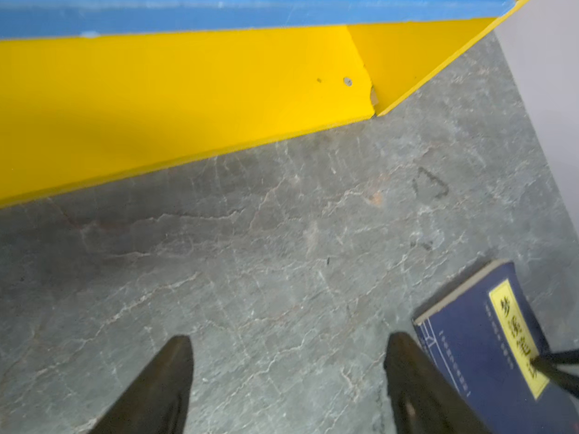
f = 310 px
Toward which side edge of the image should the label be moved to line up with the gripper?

left

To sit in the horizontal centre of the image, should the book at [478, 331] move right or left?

left

